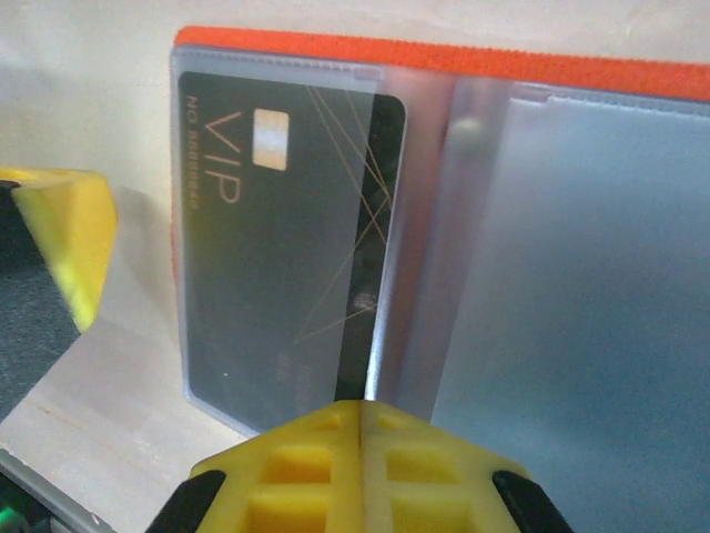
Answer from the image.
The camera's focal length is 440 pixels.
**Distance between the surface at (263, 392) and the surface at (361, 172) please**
Straight line: 6.7 cm.

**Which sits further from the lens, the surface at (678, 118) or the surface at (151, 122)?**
The surface at (151, 122), it's more distant.

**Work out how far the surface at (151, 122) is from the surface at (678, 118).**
Approximately 11.5 cm.

